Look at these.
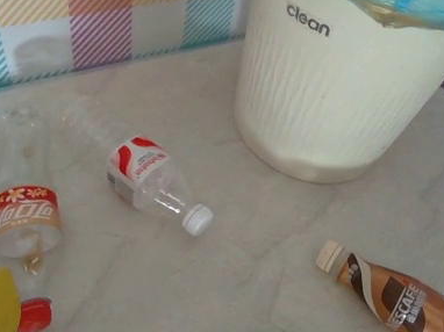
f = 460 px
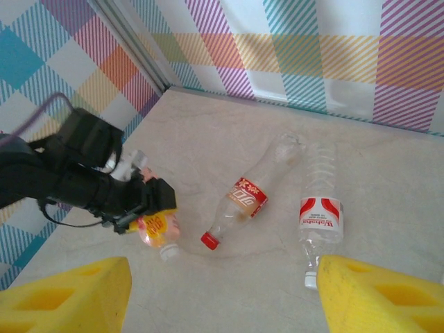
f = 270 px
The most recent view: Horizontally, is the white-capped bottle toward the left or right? Right
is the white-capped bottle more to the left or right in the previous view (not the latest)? Left
